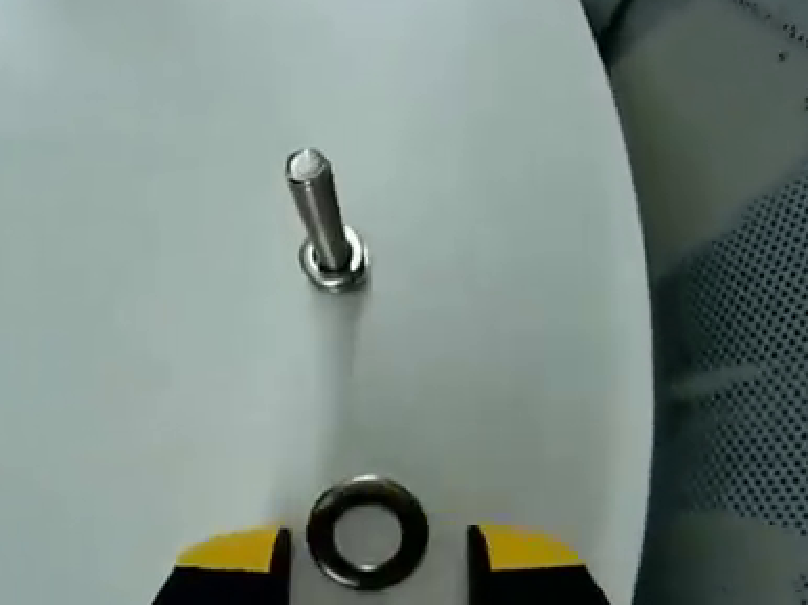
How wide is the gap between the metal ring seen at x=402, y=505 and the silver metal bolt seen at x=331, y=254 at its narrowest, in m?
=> 0.057 metres
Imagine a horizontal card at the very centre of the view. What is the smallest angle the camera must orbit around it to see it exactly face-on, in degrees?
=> 16°
